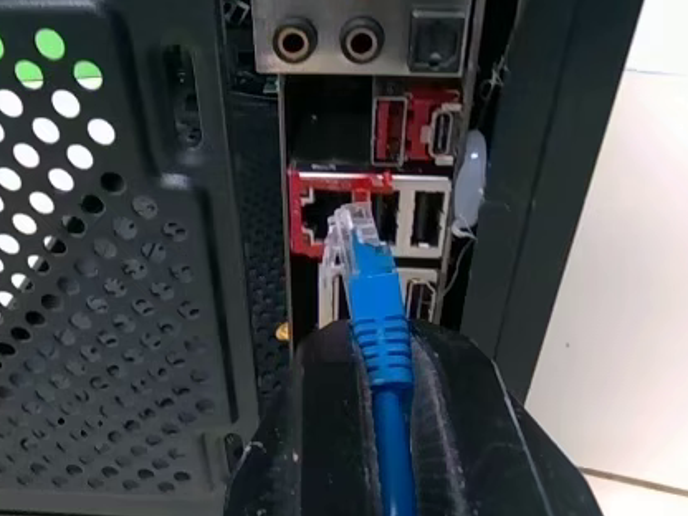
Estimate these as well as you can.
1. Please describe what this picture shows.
A black gripper holds a blue cable with a clear plastic connector in front of a panel of ports, with a perforated black panel to the left.
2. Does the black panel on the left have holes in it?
Yes, it has many holes.
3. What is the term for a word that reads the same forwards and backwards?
A palindrome
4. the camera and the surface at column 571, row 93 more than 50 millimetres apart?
yes
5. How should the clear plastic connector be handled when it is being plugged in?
Align it carefully and avoid forcing it.
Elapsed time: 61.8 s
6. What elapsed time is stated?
The stated elapsed time is 61.8 s.
